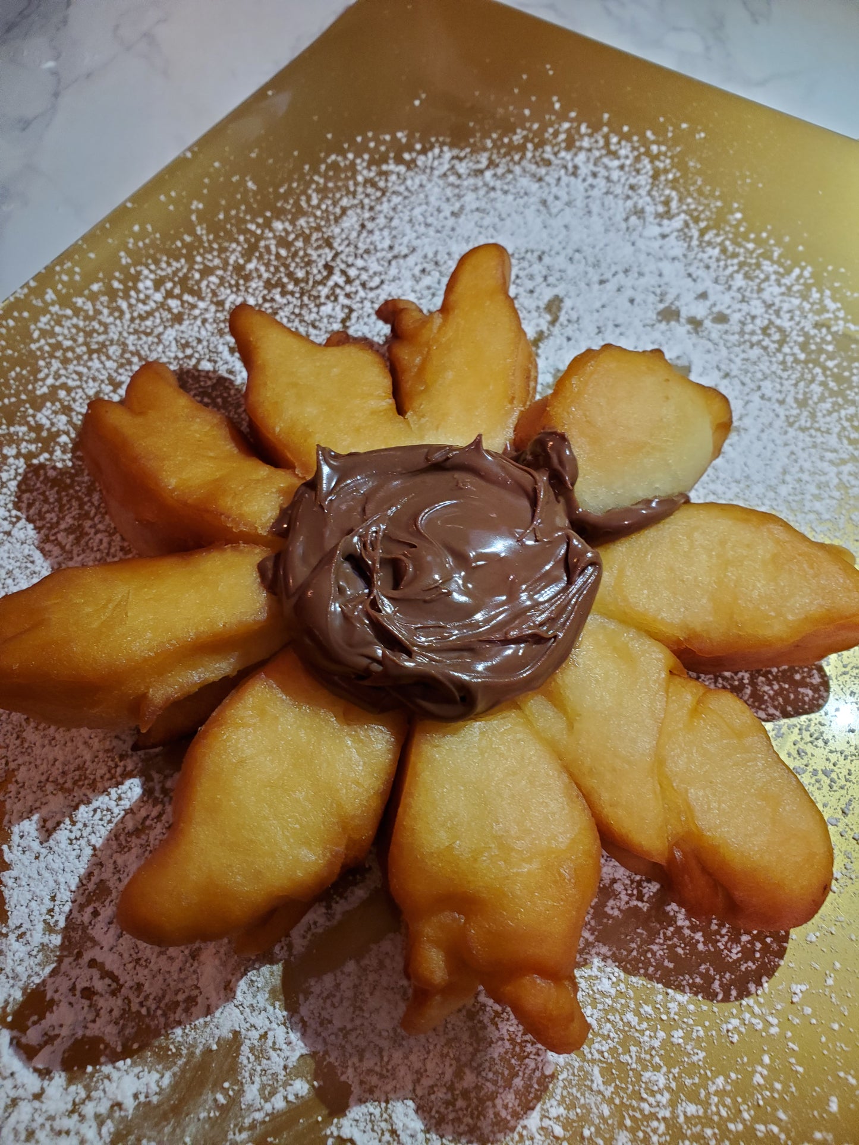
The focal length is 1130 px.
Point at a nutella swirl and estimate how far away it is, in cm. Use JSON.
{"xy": [434, 574], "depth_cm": 25.5}
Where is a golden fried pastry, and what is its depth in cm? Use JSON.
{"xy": [491, 876], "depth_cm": 25.3}
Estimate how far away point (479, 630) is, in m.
0.253
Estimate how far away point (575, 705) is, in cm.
26.8
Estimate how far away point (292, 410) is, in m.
0.296
